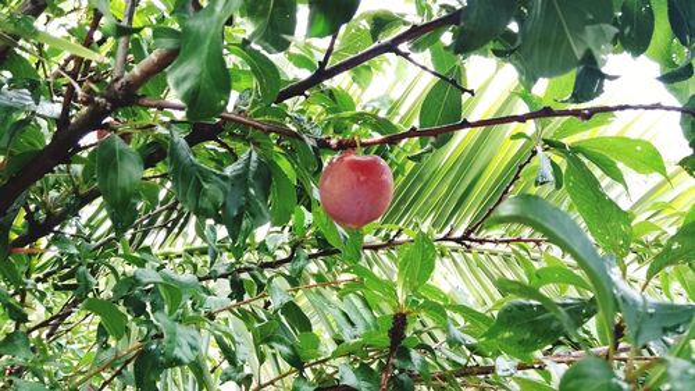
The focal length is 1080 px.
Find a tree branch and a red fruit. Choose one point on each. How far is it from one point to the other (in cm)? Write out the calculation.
Tree branch: at (366, 56), depth ≈ 57.8 cm
Red fruit: at (356, 188), depth ≈ 68.9 cm
Offset across the image ≈ 7.0 cm
Depth offset = 68.9 - 57.8 = 11.1 cm
Total distance = √(offset across the image² + depth offset²) = √(7.0² + 11.1²) = 13.1 cm
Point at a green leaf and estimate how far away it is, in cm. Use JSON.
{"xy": [566, 241], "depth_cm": 42.8}
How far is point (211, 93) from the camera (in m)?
0.53
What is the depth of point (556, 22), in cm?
48.0
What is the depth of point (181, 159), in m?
0.61
